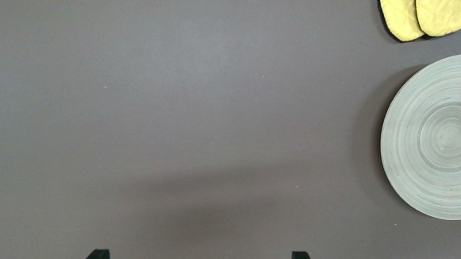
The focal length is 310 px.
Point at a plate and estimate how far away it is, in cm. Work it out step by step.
Location: (428, 125)
Edges: (426, 66), (426, 214)
Size in the image = 214 - 66 = 148 px
Physical size: about 26.6 cm
Distance = focal length * physical size / size in the image = 310 * 26.6 / 148 = 55.7 cm
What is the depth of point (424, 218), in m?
0.59
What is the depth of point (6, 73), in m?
0.53
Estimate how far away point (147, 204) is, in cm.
56.8
